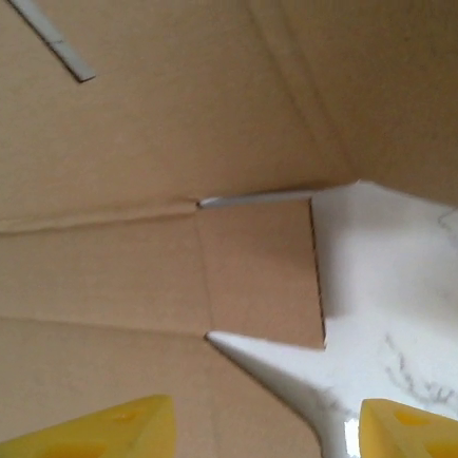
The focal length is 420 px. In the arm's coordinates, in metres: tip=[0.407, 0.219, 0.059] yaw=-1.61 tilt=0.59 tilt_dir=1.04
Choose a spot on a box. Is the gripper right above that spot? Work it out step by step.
Box: pixel (80, 271)
Spot straight below the gripper: (338, 353)
Offset right in the picture ~ -0.124 m
Offset up in the picture ~ 0.013 m
Picture right, in the arm's axes = (cos(yaw), sin(yaw)) = (cos(-1.61), sin(-1.61)) = (-0.039, -0.999)
Picture up, in the arm's axes = (-sin(yaw), cos(yaw)) = (0.999, -0.039)
Move = offset right * picture right + offset up * picture up = -0.124 * (-0.039, -0.999) + 0.013 * (0.999, -0.039) = (0.018, 0.123) m
Goal = tip + move = (0.407, 0.219) + (0.018, 0.123) = (0.425, 0.342) m
Length of the move = sqrt(0.018**2 + 0.123**2) = 0.124 m
Lined up (within 0.02 m)? 0.124 >= 0.02, so no
